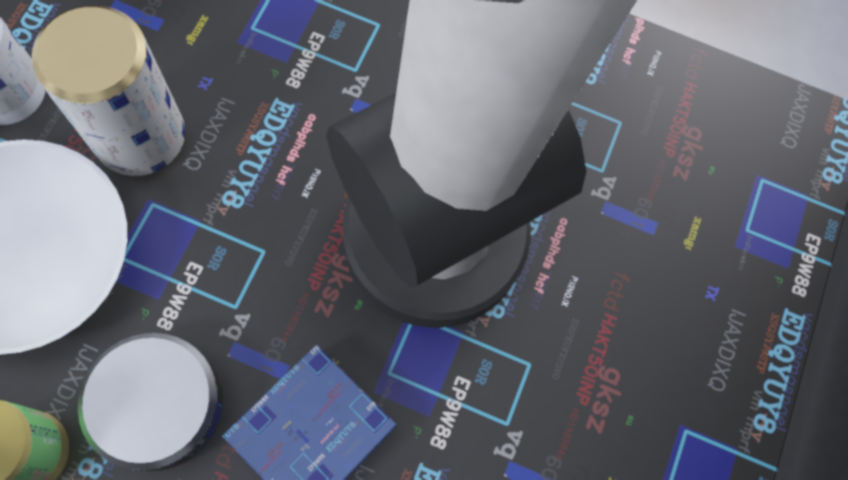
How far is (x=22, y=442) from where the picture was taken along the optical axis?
18.25 inches

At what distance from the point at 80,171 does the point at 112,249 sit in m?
0.060

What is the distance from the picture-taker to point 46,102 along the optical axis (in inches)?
23.90

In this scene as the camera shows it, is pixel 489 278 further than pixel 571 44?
Yes

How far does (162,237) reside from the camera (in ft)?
1.909

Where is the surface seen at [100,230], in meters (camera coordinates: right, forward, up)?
(-0.224, 0.570, 0.007)

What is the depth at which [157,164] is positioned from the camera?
1.915 ft

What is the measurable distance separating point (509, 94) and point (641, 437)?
0.354 meters

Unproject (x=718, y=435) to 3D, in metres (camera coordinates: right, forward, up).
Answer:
(0.203, 0.566, -0.135)

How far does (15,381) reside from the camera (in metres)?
0.545

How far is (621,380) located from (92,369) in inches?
13.83

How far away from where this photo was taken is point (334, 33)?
2.103 ft

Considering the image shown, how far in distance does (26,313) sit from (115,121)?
0.152 metres

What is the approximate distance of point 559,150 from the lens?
1.397 ft

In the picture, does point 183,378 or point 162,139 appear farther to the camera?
point 162,139

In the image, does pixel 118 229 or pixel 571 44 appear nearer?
pixel 571 44

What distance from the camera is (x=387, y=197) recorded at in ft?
1.316
